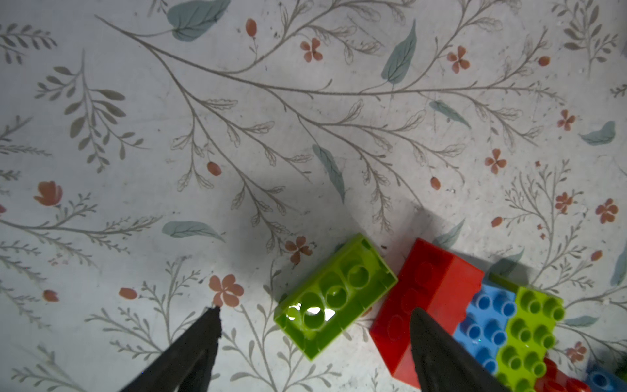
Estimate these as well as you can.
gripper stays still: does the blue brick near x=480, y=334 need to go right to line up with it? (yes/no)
no
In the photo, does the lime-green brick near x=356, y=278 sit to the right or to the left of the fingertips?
right
